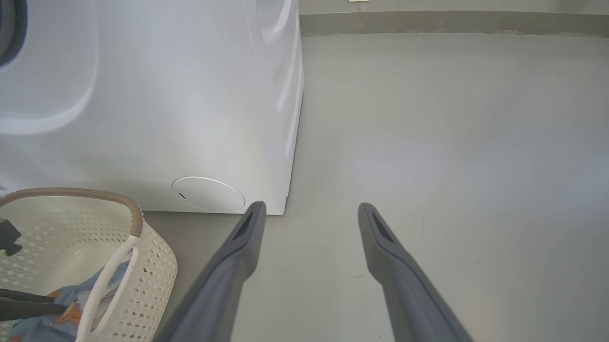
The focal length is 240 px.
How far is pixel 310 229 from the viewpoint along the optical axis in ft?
1.230

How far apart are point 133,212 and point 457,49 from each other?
2.885 ft

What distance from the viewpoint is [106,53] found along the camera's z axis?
17.3 cm

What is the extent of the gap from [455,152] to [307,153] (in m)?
0.286

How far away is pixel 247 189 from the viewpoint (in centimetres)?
31.6

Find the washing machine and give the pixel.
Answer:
(142, 94)

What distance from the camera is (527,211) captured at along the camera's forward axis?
14.12 inches

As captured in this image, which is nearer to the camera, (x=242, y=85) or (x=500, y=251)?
(x=242, y=85)

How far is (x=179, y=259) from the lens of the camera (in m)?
0.360

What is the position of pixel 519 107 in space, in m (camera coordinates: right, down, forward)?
(0.488, -0.142, 0.503)

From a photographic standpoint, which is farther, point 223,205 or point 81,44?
point 223,205

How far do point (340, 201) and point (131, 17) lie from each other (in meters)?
0.346

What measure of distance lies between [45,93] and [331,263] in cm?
39.6

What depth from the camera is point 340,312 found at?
0.302 metres

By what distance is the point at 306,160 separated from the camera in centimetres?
46.0

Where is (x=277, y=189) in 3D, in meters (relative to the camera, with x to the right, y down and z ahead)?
(-0.035, 0.026, 0.323)

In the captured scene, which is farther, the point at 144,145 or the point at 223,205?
the point at 223,205

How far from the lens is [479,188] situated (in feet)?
1.283
